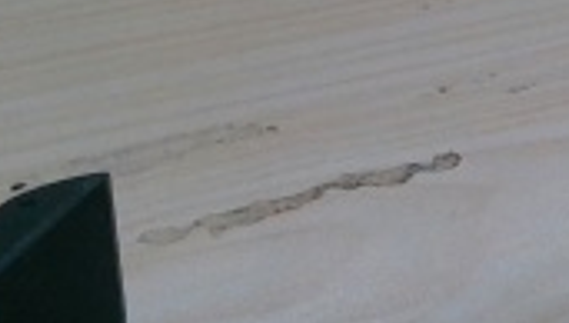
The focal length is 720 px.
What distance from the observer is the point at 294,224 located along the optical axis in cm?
16.1

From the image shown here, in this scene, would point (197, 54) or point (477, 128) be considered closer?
point (477, 128)

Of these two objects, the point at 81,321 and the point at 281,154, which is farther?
the point at 281,154

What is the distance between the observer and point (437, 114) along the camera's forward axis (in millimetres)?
178

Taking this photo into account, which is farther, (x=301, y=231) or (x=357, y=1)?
(x=357, y=1)

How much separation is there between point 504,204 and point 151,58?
0.329 feet

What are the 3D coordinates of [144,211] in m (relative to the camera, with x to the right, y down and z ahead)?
(-0.030, 0.011, 0.166)

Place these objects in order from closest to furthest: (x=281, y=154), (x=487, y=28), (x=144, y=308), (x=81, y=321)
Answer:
(x=81, y=321) → (x=144, y=308) → (x=281, y=154) → (x=487, y=28)

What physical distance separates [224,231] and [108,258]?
70 millimetres

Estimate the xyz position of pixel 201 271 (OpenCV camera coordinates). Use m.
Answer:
(-0.017, 0.023, 0.155)

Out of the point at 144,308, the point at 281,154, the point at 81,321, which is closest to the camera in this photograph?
the point at 81,321

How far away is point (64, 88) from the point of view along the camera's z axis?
193mm

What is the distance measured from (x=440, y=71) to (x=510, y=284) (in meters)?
0.065

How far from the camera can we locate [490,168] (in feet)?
0.543

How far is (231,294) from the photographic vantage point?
151 millimetres

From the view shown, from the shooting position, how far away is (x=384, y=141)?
173mm

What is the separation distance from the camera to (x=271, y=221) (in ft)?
0.530

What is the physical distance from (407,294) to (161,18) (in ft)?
0.358

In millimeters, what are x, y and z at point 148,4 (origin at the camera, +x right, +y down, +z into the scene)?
(-38, -45, 213)

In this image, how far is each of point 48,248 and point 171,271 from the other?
7.7 cm

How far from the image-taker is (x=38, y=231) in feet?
0.259

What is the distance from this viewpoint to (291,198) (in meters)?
0.165
